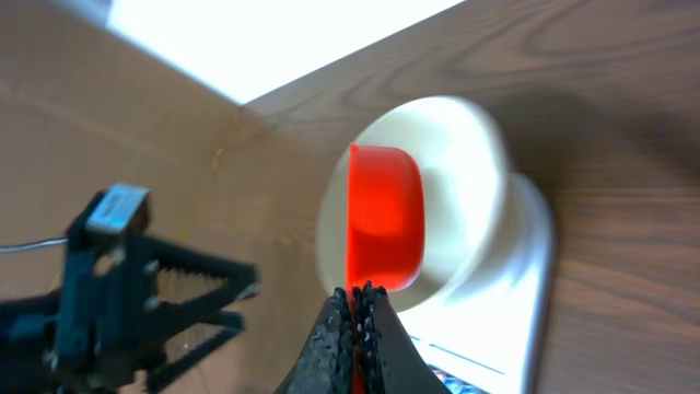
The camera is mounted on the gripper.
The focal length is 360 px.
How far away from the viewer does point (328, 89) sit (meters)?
0.637
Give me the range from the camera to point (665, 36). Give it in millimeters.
260
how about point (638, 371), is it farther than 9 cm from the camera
yes
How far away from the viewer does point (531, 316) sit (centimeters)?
23.7
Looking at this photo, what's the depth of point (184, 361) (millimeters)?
259
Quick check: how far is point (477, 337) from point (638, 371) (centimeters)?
9.1
